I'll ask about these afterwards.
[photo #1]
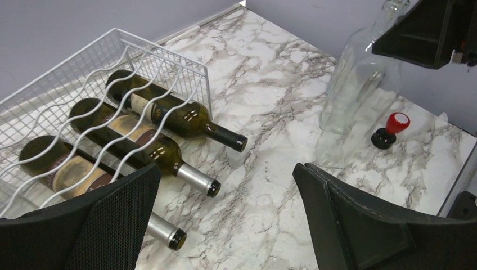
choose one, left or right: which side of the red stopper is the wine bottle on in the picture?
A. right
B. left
B. left
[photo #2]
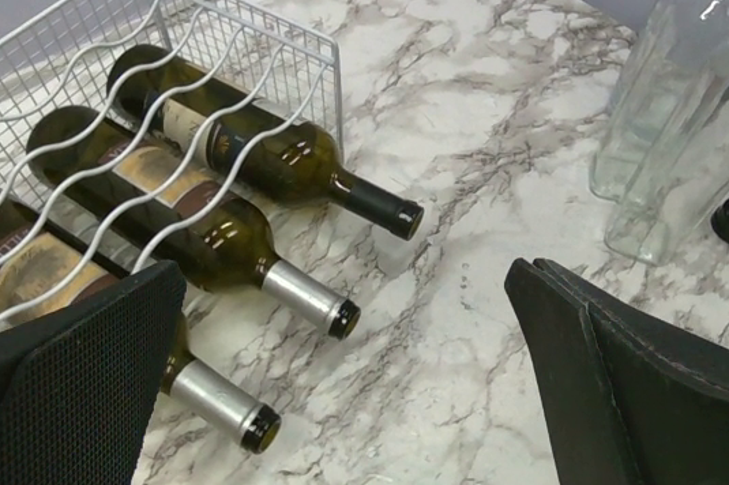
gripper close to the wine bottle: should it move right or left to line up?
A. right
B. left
B. left
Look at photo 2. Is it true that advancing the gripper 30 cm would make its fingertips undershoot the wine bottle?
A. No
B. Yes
A. No
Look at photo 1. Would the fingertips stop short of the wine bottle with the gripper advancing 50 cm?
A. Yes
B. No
B. No
